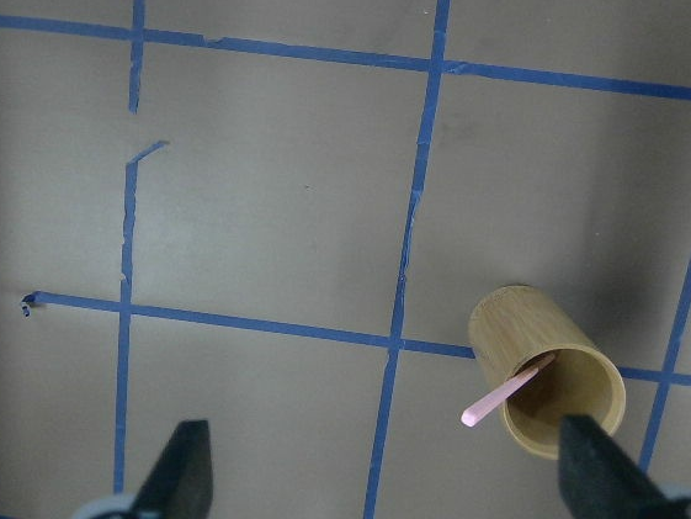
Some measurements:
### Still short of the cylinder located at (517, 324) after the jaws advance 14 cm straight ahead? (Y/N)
Y

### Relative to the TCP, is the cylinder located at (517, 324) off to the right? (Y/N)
Y

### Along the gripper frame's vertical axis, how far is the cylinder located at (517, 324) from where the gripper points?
down: 4.3 cm

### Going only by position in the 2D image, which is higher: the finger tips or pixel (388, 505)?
the finger tips

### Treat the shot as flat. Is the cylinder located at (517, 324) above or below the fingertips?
above

